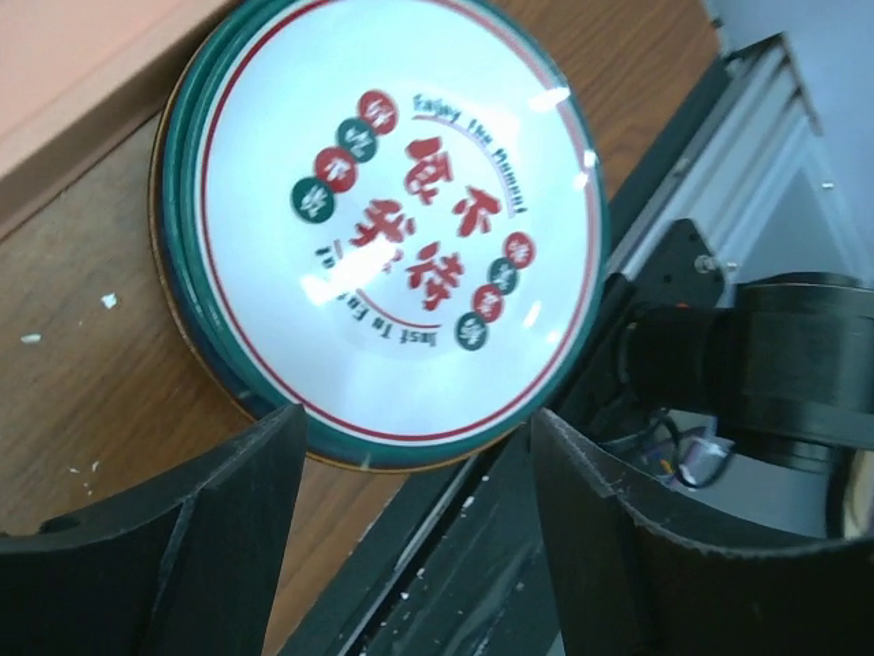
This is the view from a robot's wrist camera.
end effector to the plate located at [389, 217] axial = 11.2 cm.
hand lateral shift for the plate located at [389, 217] = Left by 1.6 cm.
